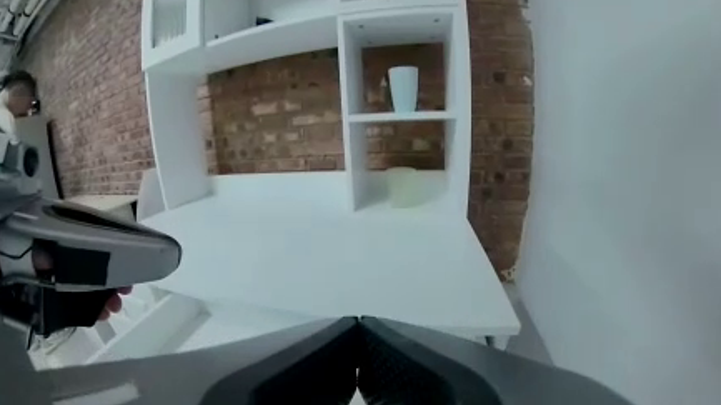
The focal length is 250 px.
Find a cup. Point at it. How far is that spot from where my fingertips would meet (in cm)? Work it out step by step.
Where the fingertips would meet: at (349, 322), depth ≈ 10.7 cm
Cup: at (403, 90), depth ≈ 63.0 cm
Ahead = object depth - fingertip depth = 63.0 - 10.7 = 52.3 cm
Right of the fingertips ≈ 11.0 cm
Down from the fingertips ≈ -35.2 cm
Distance = sqrt(ahead^2 + right^2 + down^2) = sqrt(52.3^2 + 11.0^2 + (-35.2)^2) = 64.0 cm
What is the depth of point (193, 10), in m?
0.555
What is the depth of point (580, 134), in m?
0.547
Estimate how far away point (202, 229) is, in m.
0.638
